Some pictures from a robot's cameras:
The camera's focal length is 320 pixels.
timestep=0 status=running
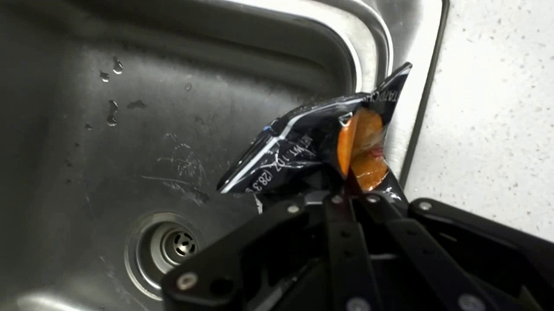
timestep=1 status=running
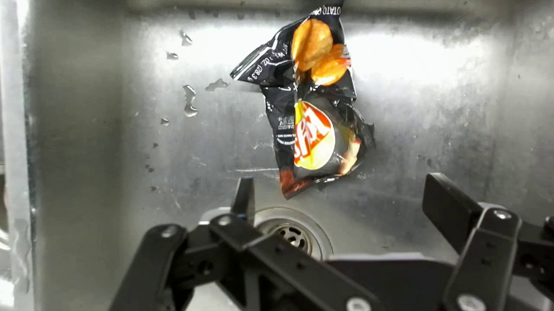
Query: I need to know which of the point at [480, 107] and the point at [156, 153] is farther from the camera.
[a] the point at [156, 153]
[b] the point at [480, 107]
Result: a
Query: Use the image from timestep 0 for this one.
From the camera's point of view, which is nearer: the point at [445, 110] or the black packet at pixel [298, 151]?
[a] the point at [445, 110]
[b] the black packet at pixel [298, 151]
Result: b
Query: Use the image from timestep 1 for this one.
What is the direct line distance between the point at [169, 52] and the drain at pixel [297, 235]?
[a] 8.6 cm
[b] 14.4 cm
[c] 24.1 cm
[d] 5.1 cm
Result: c
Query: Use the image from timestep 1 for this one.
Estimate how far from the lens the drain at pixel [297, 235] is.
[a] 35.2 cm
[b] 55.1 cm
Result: a
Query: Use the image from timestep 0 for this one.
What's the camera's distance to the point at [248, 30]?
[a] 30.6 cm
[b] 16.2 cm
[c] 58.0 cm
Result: a
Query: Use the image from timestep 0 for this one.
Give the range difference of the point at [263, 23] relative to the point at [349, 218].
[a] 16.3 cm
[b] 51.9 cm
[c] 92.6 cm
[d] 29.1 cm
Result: a
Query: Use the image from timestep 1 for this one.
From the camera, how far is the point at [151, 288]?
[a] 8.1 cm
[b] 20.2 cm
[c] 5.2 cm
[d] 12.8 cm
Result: a
